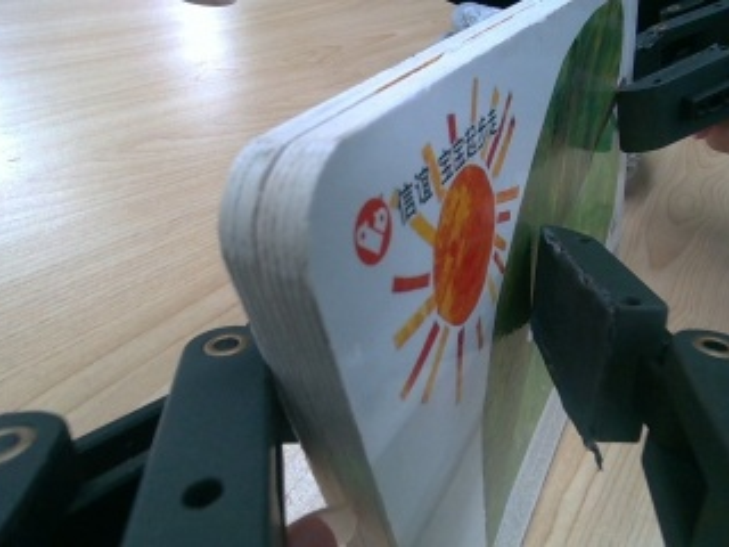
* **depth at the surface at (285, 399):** 0.071 meters
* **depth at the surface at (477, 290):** 0.086 meters
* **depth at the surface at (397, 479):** 0.074 meters
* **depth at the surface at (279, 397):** 0.071 meters
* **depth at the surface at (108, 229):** 0.210 meters
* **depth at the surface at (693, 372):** 0.060 meters
